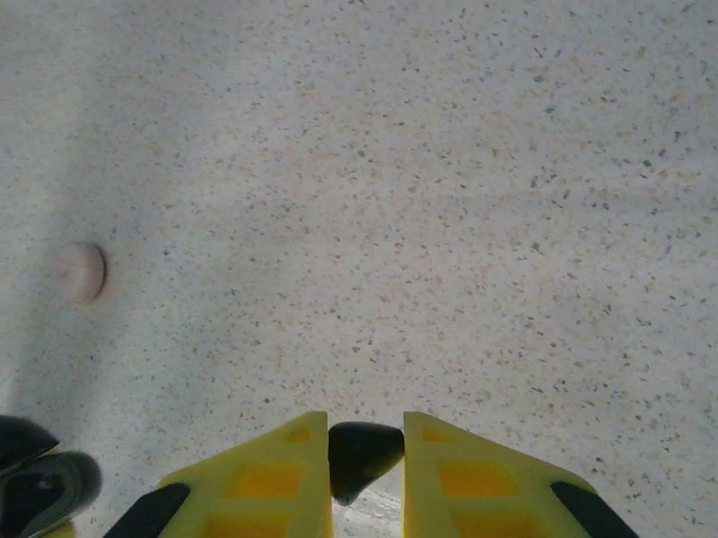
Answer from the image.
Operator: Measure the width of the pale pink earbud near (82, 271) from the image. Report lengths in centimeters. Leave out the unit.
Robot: 4.5
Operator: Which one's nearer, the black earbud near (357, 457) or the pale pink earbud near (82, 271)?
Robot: black earbud
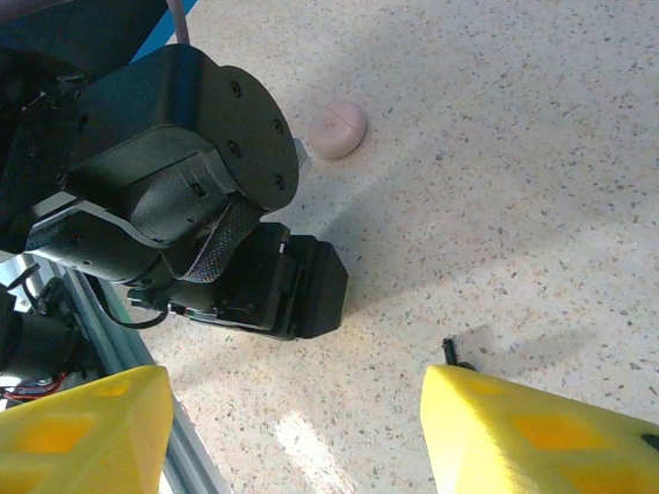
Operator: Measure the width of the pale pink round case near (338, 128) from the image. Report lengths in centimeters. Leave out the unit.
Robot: 5.1
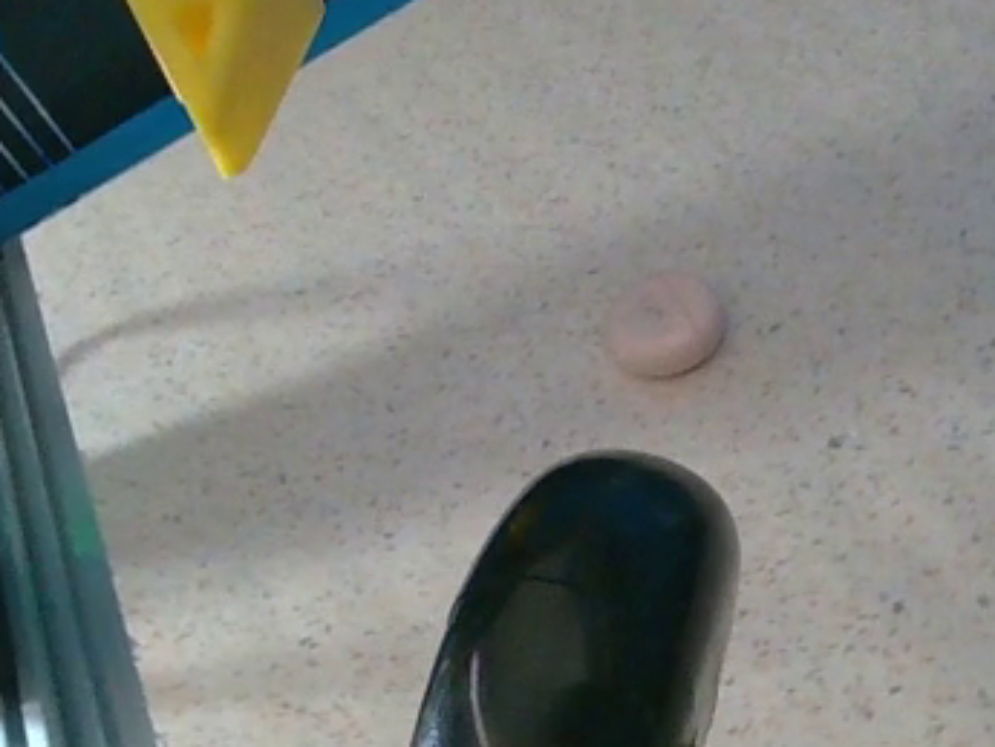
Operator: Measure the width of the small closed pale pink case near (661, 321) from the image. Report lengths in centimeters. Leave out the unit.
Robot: 4.8
